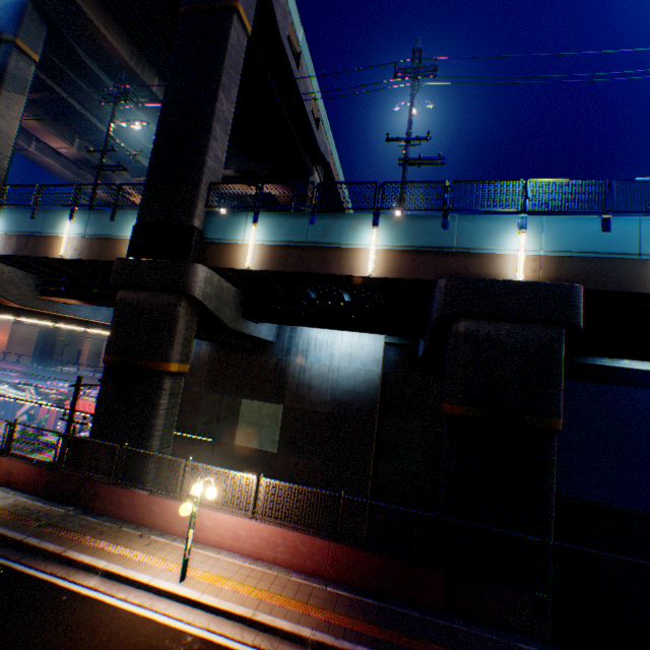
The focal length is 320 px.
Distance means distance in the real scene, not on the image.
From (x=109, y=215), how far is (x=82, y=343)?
6462 cm

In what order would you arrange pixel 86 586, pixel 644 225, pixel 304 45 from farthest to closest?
1. pixel 304 45
2. pixel 644 225
3. pixel 86 586

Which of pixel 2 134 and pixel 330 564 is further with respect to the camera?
pixel 2 134

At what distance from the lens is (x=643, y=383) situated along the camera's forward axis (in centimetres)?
2656

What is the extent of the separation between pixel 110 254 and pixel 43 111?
24.3 m

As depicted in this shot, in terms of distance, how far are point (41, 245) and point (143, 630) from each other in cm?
1758

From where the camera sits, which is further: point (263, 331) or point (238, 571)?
point (263, 331)

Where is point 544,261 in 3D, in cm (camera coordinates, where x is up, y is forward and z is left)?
(217, 1109, -751)

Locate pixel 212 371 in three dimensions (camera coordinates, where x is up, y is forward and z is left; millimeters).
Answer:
(-3250, 22859, 7894)

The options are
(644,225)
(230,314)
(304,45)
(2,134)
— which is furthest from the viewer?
(304,45)

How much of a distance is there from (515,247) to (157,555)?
14654mm

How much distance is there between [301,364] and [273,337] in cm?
253

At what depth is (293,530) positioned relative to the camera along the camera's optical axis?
9.27 m

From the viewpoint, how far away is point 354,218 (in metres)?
12.8

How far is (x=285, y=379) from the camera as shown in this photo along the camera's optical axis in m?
21.6

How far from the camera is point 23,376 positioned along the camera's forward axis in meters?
33.0

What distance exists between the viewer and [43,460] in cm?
1194

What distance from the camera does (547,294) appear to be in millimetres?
10148

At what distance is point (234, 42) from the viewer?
50.0ft

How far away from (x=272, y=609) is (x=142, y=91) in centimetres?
3184

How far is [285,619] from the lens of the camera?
7.33 metres

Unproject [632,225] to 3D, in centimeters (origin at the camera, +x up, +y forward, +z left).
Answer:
(324, 1065, -1007)
